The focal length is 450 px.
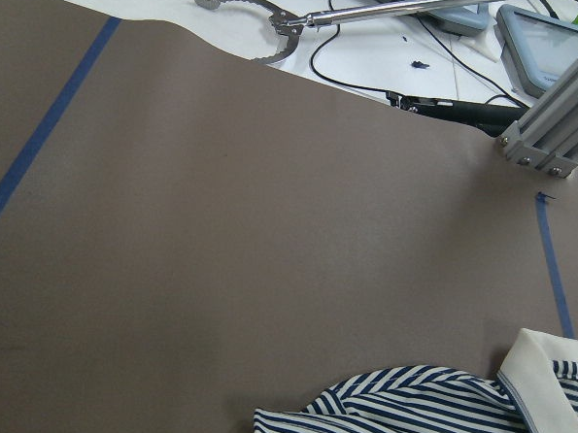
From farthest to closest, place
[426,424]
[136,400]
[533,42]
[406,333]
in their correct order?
[533,42] → [406,333] → [426,424] → [136,400]

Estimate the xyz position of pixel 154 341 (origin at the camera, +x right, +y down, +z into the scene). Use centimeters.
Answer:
(-7.5, 7.0, 25.2)

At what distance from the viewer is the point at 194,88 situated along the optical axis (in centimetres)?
36.7

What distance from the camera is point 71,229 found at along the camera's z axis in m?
0.274

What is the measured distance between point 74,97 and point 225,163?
11.9 cm

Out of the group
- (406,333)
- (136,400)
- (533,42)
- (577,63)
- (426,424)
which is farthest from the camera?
(533,42)

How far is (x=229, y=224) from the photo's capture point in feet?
1.006

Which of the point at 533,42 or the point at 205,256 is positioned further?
the point at 533,42

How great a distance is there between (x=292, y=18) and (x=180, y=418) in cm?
52.4

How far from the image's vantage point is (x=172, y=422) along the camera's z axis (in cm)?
23.2

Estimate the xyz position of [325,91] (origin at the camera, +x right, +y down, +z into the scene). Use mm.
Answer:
(34, -113, 412)

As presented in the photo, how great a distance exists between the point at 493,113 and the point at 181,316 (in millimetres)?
445

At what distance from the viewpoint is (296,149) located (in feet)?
1.189

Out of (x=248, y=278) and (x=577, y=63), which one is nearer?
(x=248, y=278)

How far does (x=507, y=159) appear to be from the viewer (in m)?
0.422

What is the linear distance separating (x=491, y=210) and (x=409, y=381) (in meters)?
0.181

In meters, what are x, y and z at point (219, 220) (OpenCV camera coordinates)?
(-0.047, 0.003, 0.306)

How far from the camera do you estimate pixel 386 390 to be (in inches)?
10.65

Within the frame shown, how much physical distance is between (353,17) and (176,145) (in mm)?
418

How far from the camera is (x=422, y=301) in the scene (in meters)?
0.315

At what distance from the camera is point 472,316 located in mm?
320

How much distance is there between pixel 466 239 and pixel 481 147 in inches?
4.54

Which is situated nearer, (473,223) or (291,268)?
(291,268)
